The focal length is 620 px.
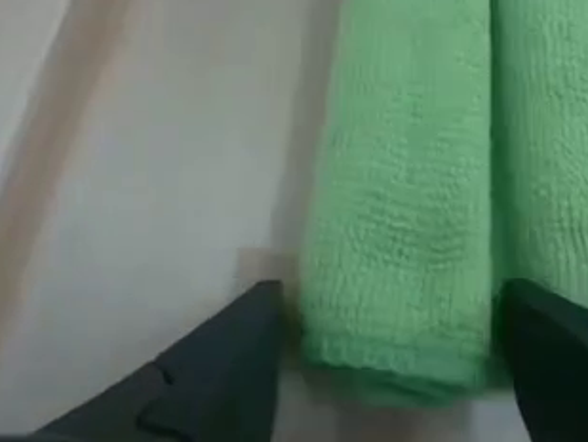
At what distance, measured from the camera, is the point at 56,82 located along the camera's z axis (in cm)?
11.5

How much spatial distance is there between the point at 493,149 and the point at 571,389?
4.8 centimetres

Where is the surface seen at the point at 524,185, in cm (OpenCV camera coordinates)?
(4.1, -0.6, 10.7)

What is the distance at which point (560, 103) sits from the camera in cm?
11.0

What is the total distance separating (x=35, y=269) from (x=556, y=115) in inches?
3.74

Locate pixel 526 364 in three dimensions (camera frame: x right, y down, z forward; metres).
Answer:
(0.036, 0.022, 0.093)

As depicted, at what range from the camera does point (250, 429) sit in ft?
0.264

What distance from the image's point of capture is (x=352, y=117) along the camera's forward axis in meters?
0.104

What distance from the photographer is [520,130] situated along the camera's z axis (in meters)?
0.110

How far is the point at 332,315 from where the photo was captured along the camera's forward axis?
0.094 metres

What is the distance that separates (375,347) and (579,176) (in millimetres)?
48

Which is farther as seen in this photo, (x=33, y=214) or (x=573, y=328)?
(x=33, y=214)

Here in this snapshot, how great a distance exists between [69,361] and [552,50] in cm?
10.2

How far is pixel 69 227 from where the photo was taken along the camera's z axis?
10.9 centimetres

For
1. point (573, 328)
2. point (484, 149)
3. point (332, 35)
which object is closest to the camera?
point (573, 328)

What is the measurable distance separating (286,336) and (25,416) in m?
0.043

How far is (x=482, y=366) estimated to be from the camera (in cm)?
9.7

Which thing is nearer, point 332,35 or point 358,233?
point 358,233

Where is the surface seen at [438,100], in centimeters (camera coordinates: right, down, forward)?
(2.5, -2.1, 10.5)

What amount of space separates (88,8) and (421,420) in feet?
0.322

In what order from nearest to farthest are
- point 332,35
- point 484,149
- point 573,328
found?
point 573,328, point 484,149, point 332,35

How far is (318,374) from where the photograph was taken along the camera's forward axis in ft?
0.345

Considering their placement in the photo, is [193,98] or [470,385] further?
[193,98]
